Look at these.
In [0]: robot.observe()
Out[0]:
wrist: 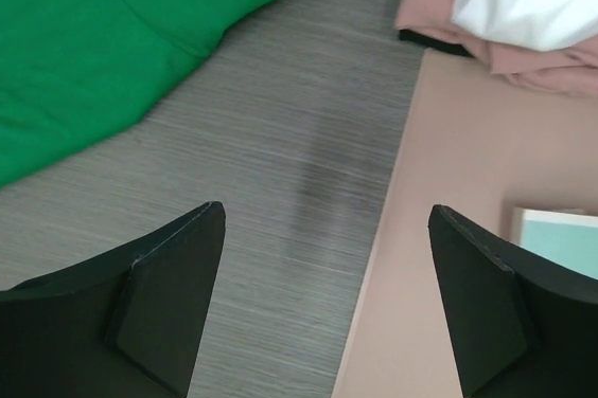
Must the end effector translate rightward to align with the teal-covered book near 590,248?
yep
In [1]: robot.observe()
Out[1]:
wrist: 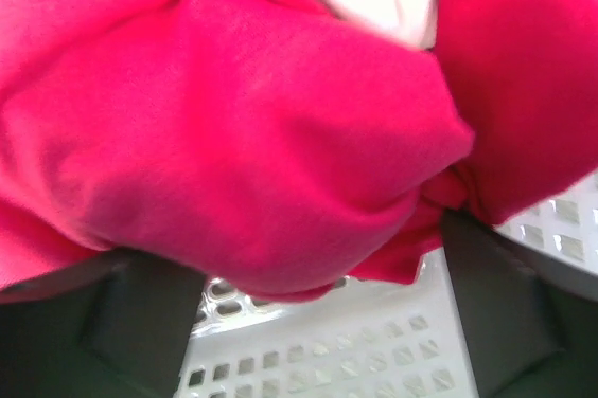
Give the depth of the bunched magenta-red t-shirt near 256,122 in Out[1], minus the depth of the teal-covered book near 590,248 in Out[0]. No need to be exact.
-15cm
